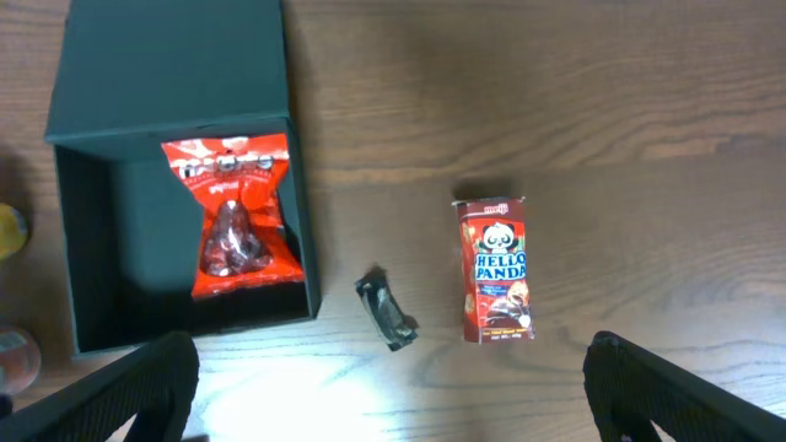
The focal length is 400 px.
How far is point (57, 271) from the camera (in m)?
0.396
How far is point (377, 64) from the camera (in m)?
0.439
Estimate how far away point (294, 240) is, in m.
0.419
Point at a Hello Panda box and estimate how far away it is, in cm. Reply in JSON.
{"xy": [498, 319], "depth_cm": 39.1}
